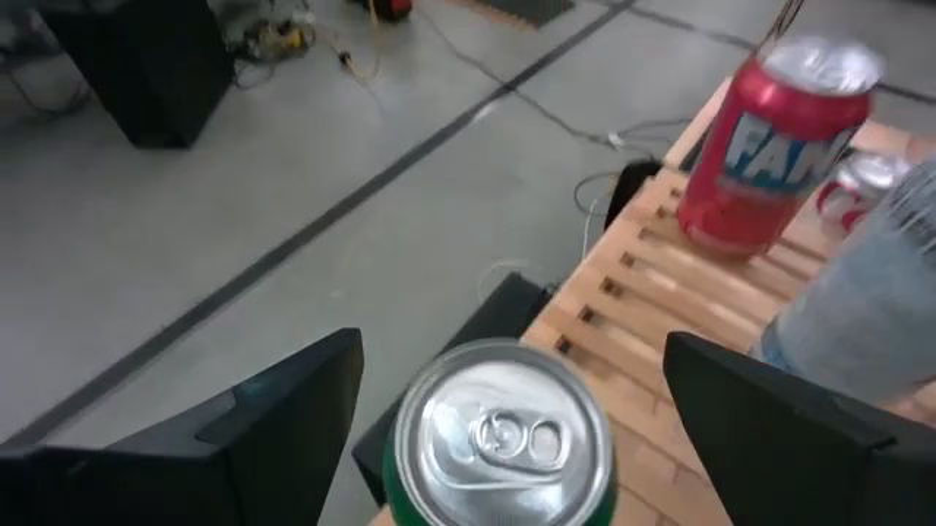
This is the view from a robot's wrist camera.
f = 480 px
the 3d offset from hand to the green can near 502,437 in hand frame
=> 0.3 cm to the left, 2.5 cm down and 0.0 cm back, relative to the hand.
